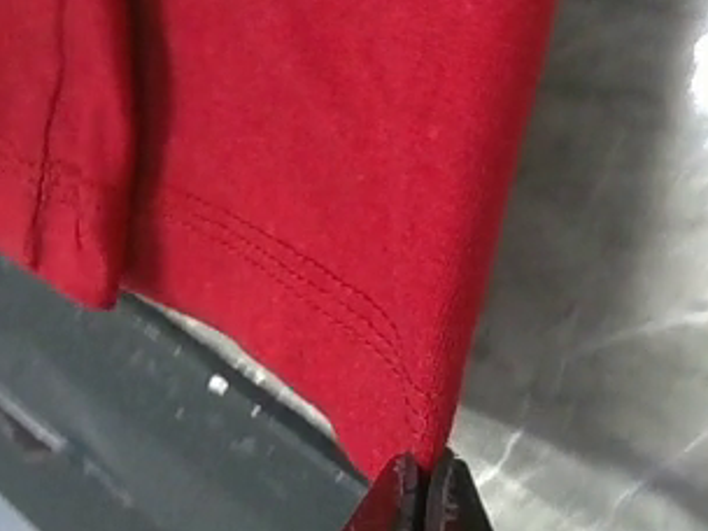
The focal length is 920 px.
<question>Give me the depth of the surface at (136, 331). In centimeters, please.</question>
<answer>25.2 cm</answer>
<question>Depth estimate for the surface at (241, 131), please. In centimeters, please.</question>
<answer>19.8 cm</answer>
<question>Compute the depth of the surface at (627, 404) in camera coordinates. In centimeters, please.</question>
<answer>15.3 cm</answer>
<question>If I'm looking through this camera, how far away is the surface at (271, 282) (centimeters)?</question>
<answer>20.2 cm</answer>
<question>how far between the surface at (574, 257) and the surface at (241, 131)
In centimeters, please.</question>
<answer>8.0 cm</answer>
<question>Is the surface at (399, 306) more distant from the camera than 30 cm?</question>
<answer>No</answer>
